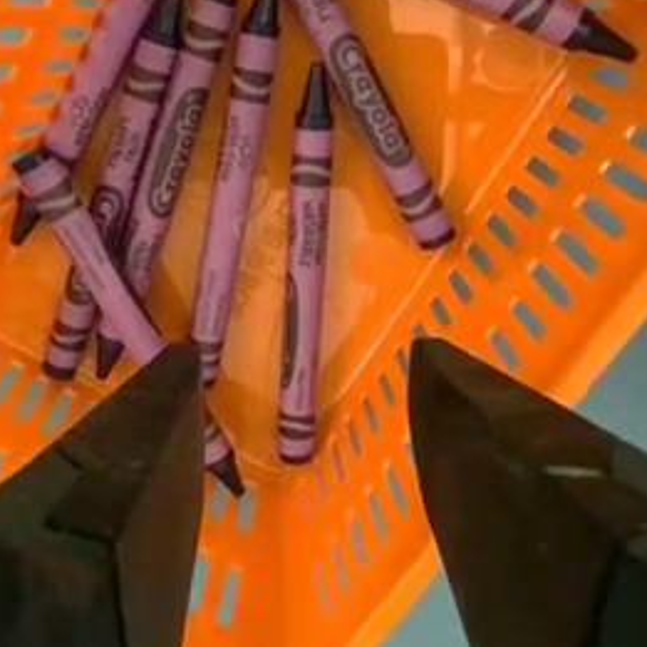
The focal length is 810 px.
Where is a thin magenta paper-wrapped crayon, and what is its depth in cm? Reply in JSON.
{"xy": [316, 130], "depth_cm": 16.3}
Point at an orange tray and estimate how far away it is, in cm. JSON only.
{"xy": [596, 159], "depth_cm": 14.1}
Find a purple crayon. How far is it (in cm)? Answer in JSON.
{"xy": [261, 28], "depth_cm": 15.7}
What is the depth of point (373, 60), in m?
0.16
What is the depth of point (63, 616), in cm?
4.8
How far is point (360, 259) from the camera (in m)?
0.18
